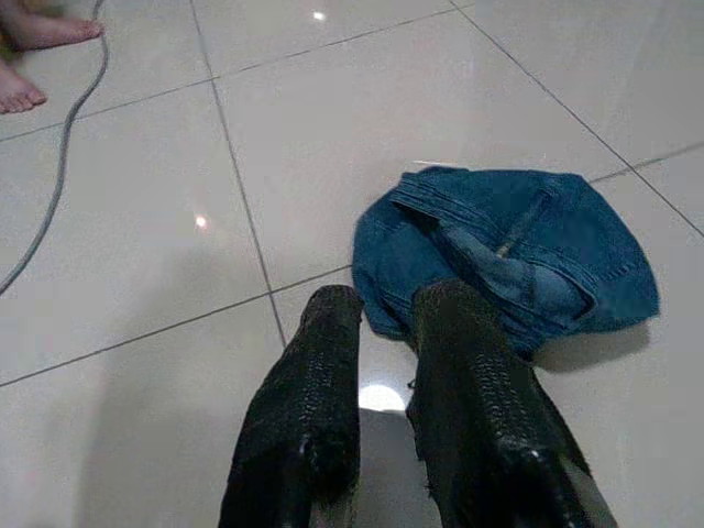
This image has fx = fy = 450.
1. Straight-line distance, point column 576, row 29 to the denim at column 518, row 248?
Somewhere around 63.5 centimeters.
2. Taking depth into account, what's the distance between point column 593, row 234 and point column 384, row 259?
~27.8 centimeters
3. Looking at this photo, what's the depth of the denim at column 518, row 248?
Depth: 62.6 centimeters.
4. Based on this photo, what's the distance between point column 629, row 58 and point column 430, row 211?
Somewhere around 60.7 centimeters.
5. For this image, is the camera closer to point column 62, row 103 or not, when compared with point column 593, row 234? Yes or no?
No
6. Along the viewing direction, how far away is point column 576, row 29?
95.7 centimeters, roughly.
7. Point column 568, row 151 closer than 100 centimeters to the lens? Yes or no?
Yes
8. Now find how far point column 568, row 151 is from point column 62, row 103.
Just about 105.6 centimeters.
